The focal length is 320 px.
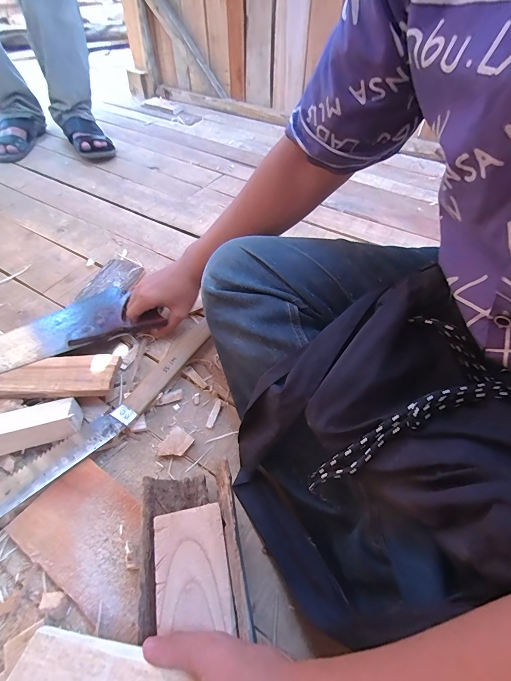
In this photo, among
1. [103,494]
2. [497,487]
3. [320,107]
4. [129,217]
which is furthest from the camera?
[129,217]

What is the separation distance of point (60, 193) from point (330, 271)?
0.779 m

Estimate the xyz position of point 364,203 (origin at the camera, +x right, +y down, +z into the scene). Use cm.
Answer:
(27.2, -34.4, 80.2)

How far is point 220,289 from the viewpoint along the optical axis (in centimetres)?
35.0

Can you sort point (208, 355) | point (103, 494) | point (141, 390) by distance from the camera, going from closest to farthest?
point (103, 494)
point (141, 390)
point (208, 355)

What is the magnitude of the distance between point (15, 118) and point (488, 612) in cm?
140.5

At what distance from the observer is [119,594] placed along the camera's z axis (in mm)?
298

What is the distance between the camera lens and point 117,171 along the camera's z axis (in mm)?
906

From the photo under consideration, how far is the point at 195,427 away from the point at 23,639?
0.783ft

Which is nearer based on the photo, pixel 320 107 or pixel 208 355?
pixel 320 107

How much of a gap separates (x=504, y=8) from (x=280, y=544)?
1.419ft

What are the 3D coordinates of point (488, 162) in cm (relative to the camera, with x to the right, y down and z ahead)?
(13.6, -10.4, 18.7)

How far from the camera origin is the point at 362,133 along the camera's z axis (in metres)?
0.301

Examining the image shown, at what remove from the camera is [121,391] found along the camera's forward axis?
43.9 centimetres

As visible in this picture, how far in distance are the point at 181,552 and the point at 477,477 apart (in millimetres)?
237

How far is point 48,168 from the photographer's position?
3.012 ft

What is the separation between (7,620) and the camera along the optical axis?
29.4 cm

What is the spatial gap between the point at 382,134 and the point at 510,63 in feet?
0.541

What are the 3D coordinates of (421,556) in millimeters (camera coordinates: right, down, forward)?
(121, 156, 232)

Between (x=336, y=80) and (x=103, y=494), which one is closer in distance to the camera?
(x=336, y=80)

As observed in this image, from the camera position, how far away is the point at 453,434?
239mm

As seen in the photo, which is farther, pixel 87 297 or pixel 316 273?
pixel 87 297

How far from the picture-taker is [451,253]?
11.67 inches
